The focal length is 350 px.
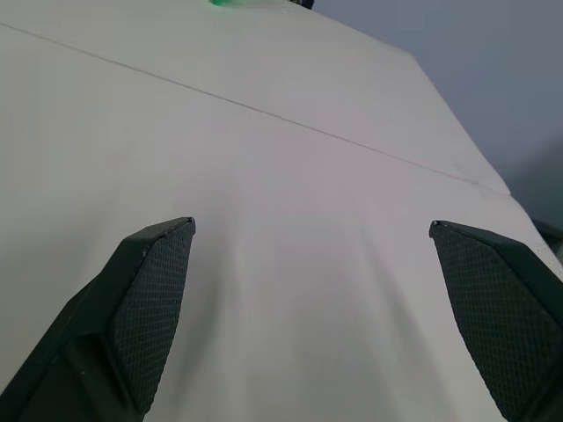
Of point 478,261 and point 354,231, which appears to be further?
point 354,231

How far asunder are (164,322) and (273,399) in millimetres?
65

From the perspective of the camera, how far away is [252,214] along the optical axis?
187 millimetres

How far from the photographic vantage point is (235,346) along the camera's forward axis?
0.430ft

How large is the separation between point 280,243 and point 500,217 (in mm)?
223

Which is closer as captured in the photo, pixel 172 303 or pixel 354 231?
pixel 172 303

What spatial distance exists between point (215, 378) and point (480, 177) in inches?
13.09

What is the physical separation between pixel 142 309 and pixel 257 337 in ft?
0.26

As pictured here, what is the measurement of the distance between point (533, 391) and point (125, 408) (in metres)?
0.07

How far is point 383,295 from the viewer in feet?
0.57

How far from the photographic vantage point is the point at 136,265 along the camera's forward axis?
6.7cm

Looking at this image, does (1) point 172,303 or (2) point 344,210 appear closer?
(1) point 172,303

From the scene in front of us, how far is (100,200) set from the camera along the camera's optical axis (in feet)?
0.52

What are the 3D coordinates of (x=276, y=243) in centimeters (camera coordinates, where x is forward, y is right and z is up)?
(17.7, 0.0, -1.7)

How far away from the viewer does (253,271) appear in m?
0.16

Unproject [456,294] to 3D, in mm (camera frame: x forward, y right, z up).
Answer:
(88, 46, -22)

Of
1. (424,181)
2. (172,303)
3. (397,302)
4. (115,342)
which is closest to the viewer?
(115,342)

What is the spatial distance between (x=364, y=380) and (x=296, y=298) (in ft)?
0.14

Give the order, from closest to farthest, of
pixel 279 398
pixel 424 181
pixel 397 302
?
1. pixel 279 398
2. pixel 397 302
3. pixel 424 181

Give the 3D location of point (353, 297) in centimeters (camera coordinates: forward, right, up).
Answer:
(16.8, 3.7, -4.2)

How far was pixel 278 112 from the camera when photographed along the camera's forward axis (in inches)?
11.61

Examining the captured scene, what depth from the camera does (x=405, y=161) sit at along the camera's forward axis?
31.3 centimetres

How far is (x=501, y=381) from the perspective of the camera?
6.9 cm
